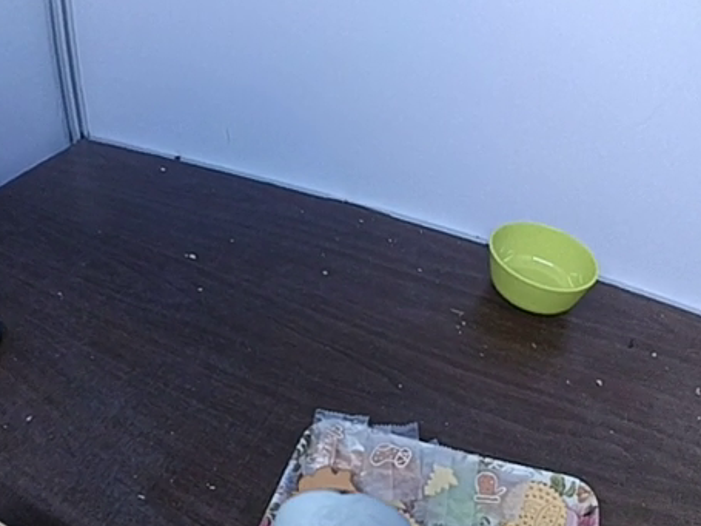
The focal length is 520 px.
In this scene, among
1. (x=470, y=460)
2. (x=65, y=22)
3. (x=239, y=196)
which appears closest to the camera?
(x=470, y=460)

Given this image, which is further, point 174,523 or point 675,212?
point 675,212

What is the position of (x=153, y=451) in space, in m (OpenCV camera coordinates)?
(-0.139, 0.132, 0.335)

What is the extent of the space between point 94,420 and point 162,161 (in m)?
0.440

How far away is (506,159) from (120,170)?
501mm

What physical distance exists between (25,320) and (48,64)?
483mm

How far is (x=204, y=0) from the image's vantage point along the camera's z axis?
58.6 cm

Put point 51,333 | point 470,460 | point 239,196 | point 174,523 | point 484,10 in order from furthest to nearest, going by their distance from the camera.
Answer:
point 239,196 → point 484,10 → point 51,333 → point 470,460 → point 174,523

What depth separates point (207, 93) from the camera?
659 mm

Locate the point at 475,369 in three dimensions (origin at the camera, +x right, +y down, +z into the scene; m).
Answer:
(0.105, 0.089, 0.427)

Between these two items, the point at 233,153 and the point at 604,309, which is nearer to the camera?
the point at 604,309

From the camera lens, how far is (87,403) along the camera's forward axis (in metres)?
0.360

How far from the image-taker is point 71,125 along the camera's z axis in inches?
30.16

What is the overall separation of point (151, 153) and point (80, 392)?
0.483m

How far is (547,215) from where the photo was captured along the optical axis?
1.860 ft

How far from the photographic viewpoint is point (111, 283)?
0.477 m

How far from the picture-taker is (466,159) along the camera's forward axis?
573 millimetres

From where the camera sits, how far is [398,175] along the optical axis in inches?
24.29

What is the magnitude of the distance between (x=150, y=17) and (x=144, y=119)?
15.9 cm

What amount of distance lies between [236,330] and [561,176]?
0.376 metres

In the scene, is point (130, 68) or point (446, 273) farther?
point (130, 68)

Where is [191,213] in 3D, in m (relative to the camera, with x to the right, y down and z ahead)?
(-0.184, -0.058, 0.588)

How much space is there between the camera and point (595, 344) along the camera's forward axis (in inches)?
18.11
